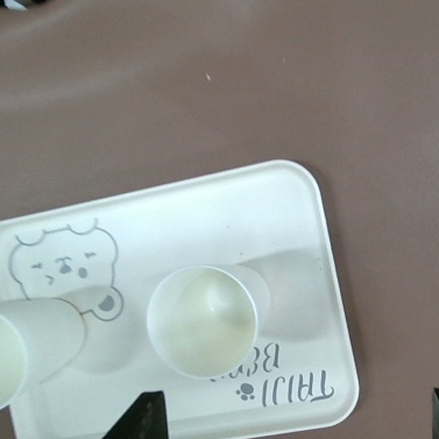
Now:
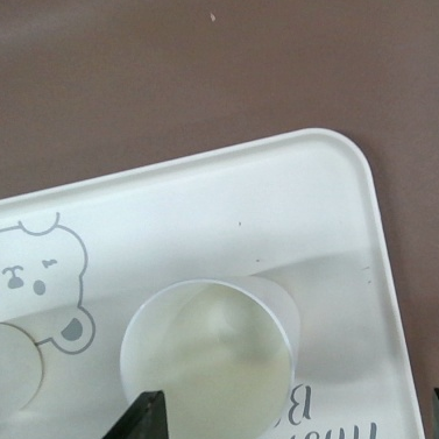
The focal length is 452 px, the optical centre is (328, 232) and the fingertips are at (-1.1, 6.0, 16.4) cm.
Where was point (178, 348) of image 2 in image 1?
[184, 315]
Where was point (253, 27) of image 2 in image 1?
[237, 85]
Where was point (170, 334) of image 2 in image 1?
[178, 305]
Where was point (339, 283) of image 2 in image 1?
[298, 270]
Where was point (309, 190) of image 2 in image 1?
[276, 203]
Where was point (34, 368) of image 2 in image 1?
[79, 331]
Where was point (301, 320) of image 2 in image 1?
[271, 296]
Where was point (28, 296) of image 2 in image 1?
[74, 279]
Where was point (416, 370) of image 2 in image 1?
[352, 334]
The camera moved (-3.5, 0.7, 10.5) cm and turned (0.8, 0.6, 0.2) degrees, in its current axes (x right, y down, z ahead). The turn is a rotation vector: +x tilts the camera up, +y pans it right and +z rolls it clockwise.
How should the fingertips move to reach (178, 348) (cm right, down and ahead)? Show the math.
Same point in image 1: (184, 315)
Lens distortion: small
Without the rotation = (184, 315) rotated by (-0.8, -0.6, -0.2) degrees = (179, 322)
Shift in y = 322 − 348 = -26 px
Pixels from centre = 322 − 232 = 90 px
Depth = (focal length × move down − pixels from centre × move ahead) / shift = (452 × 0.7 − 90 × 10.5) / (-26) = (316.4 − 945) / (-26) = -628.6 / (-26) = 24.2 cm
Right of the camera = (x − centre x) × depth / focal length = (178 − 328) × 24.2 / 452 = -8.0 cm
Down from the camera = (y − centre y) × depth / focal length = (348 − 232) × 24.2 / 452 = 6.2 cm
From the fingertips = (right, down, depth) − fingertips = (-8.0, 6.2, 24.2) − (-1.1, 6.0, 16.4) = (-6.9, 0.2, 7.8) cm
If I closed now, would that point be between the fingertips? no
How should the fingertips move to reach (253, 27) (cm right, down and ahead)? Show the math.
Same point in image 1: (237, 85)
Lens distortion: small
Without the rotation = (237, 85) rotated by (-0.8, -0.6, -0.2) degrees = (232, 92)
Shift in y = 92 − 27 = 65 px
Pixels from centre = 92 − 232 = -140 px
Depth = (focal length × move down − pixels from centre × move ahead) / shift = (452 × 0.7 − (-140) × 10.5) / 65 = (316.4 − (-1470)) / 65 = 1786.4 / 65 = 27.5 cm
Right of the camera = (x − centre x) × depth / focal length = (253 − 328) × 27.5 / 452 = -4.6 cm
Down from the camera = (y − centre y) × depth / focal length = (27 − 232) × 27.5 / 452 = -12.5 cm
From the fingertips = (right, down, depth) − fingertips = (-4.6, -12.5, 27.5) − (-1.1, 6.0, 16.4) = (-3.5, -18.5, 11.1) cm
If I closed now, would that point be between the fingertips? no
